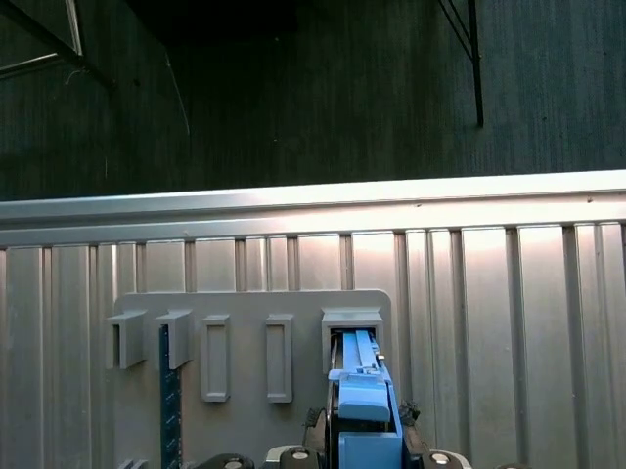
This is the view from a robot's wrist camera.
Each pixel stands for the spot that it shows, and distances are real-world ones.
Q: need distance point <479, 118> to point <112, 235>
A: My estimate is 102.8 cm.
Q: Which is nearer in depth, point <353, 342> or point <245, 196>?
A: That would be point <353, 342>.
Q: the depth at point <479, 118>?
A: Looks like 105.1 cm.
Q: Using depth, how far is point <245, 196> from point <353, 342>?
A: It comes to 13.1 cm.
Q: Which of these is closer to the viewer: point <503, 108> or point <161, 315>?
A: point <161, 315>
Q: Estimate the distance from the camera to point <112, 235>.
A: 28.8 cm from the camera.
